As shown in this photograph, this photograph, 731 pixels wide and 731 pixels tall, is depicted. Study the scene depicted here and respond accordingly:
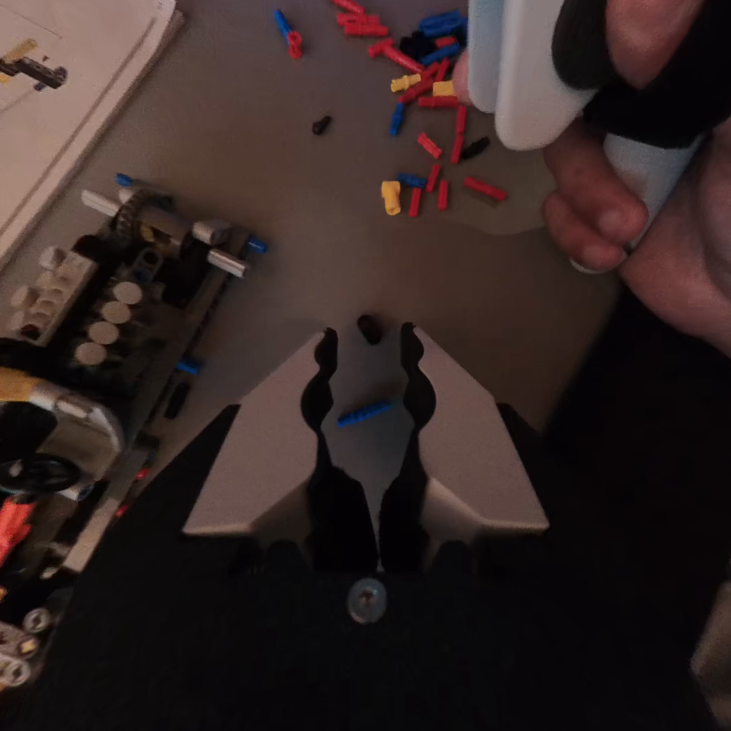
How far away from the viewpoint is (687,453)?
0.493ft

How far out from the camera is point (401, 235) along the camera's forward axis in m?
0.17

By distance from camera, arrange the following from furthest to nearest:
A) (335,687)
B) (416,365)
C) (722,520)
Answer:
(722,520), (416,365), (335,687)

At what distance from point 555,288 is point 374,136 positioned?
0.419ft

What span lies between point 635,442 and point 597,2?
0.517ft

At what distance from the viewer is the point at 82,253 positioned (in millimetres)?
112

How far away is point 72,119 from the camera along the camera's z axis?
16.2cm

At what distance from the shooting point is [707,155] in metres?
0.10

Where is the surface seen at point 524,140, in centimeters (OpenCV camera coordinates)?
(4.7, -6.6, 9.7)

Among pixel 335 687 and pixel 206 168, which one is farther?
pixel 206 168

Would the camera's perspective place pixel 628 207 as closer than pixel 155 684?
No

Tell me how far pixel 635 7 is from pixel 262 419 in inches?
4.80

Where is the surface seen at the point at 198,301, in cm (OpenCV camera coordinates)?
(-7.5, -2.8, 15.1)

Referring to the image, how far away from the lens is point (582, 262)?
13.5cm

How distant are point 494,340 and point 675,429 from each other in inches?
3.63

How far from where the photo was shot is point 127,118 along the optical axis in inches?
6.56

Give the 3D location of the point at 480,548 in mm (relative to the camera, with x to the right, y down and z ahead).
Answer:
(22, 35, 63)

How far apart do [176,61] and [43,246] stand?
11.3cm

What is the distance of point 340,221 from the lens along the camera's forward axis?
0.17 meters

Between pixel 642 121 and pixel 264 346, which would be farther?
pixel 264 346

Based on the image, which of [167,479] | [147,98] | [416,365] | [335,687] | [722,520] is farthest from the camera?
[147,98]

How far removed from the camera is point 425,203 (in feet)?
0.58

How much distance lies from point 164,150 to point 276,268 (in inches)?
3.13
